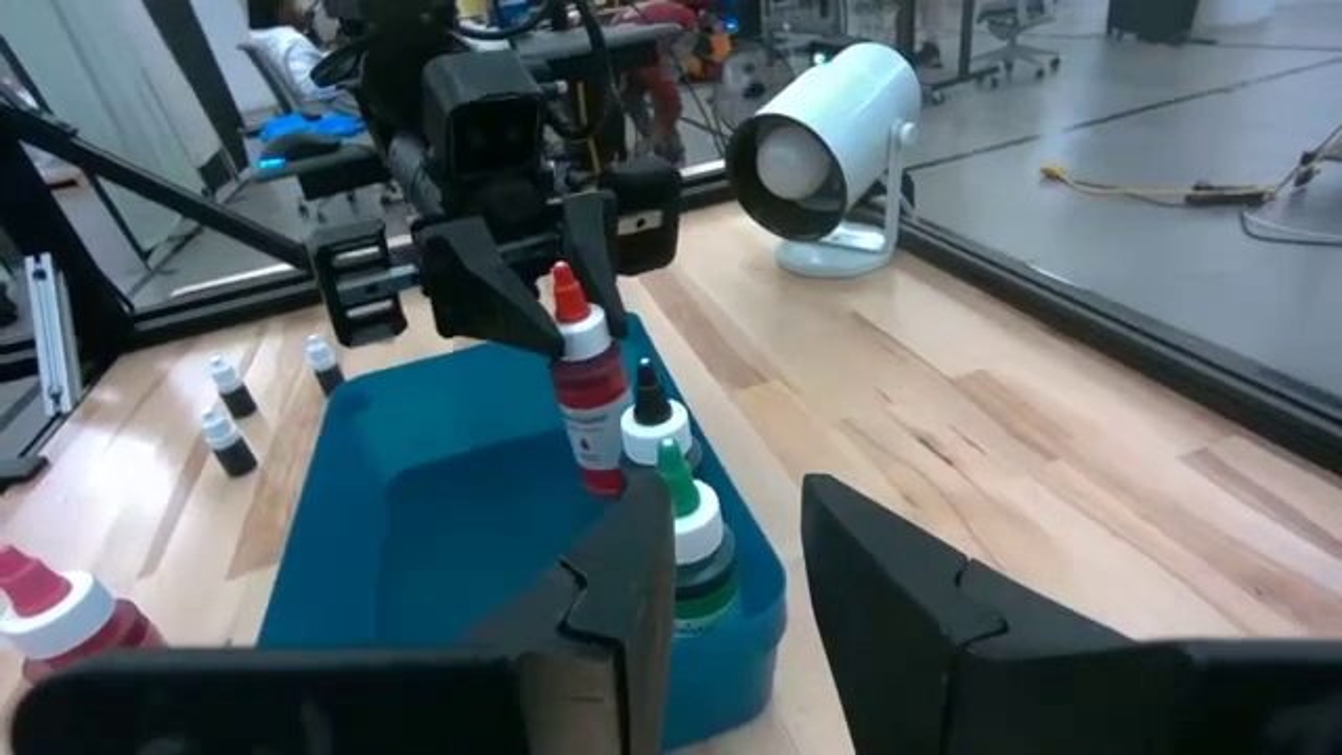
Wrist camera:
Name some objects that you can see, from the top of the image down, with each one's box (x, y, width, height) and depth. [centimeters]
white lamp: [728, 42, 195, 235], 53.4 cm
blue plastic bin: [260, 346, 526, 403], 41.3 cm
small black bottle: [210, 354, 48, 65], 51.8 cm
small black bottle: [201, 407, 57, 71], 44.4 cm
green-capped bottle: [656, 438, 82, 195], 22.2 cm

